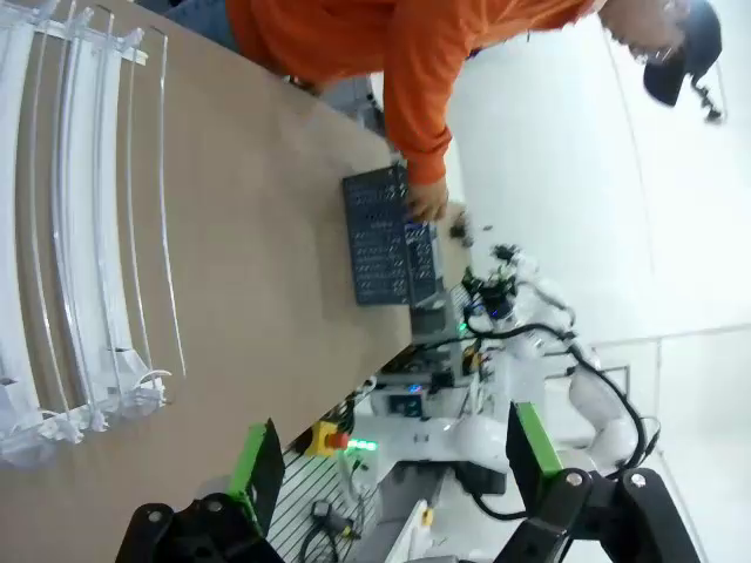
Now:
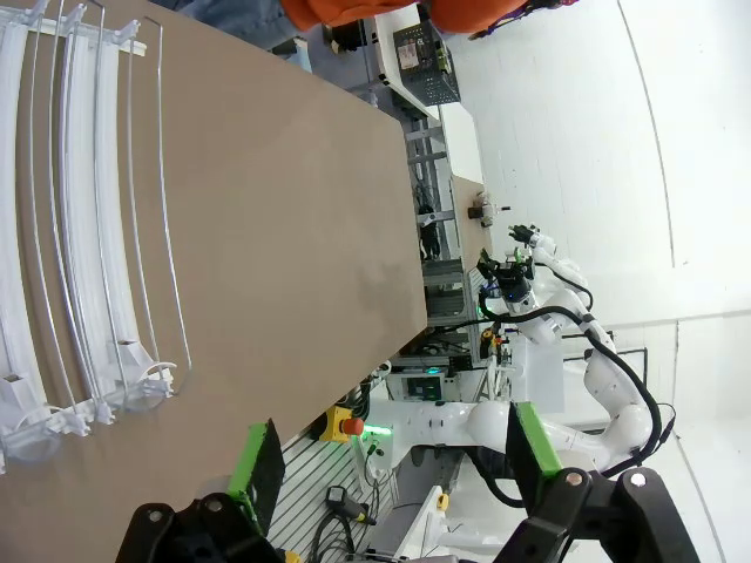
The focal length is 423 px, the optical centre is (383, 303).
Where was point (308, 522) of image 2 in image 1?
[293, 536]
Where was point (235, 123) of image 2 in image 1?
[229, 137]
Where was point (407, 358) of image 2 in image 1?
[389, 375]
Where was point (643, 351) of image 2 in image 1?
[625, 368]
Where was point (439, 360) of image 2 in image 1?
[421, 378]
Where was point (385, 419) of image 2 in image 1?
[370, 434]
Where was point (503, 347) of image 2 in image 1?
[485, 365]
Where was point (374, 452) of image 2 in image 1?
[359, 467]
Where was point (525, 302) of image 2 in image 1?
[508, 319]
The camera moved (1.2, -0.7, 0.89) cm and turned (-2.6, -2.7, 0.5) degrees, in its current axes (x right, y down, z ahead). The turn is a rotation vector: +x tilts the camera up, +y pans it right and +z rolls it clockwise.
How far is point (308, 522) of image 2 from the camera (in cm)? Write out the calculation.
Match in image 1: (293, 536)
Lens distortion: too large to triangulate
Depth ≈ 83.4 cm
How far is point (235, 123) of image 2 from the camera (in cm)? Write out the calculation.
Match in image 1: (229, 137)
Lens distortion: too large to triangulate
Depth ≈ 52.0 cm
